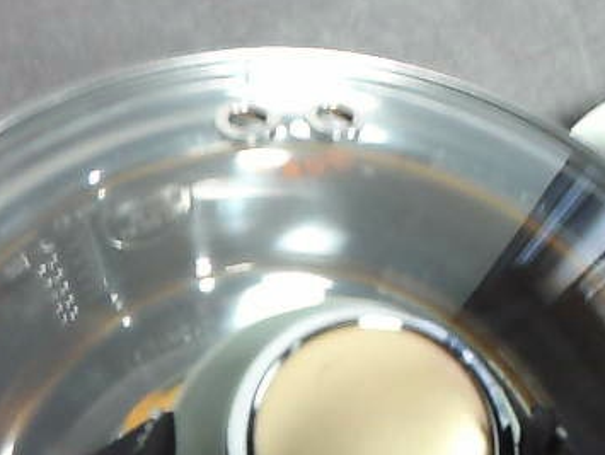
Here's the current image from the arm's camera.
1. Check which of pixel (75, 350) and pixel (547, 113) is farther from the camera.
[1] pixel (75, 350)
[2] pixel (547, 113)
2
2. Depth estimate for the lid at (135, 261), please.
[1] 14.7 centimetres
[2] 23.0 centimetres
2
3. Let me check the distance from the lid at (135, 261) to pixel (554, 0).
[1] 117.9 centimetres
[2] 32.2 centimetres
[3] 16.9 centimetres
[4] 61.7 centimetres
2
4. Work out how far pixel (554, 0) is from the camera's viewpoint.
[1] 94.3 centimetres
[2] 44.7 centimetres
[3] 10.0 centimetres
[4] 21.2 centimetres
2
